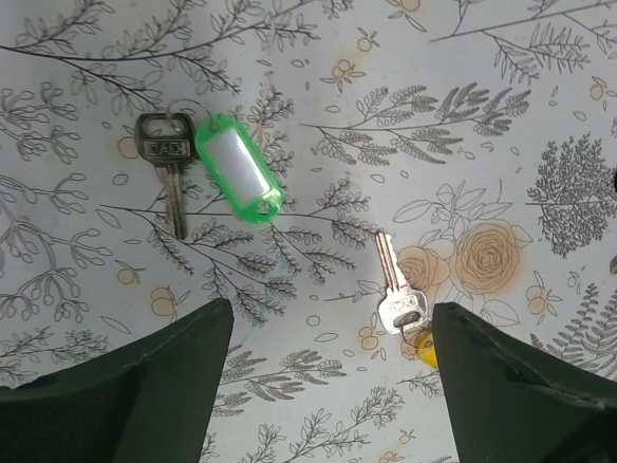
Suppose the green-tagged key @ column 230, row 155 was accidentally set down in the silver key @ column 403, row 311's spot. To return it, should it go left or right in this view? Left
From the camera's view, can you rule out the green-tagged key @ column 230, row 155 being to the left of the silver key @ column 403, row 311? No
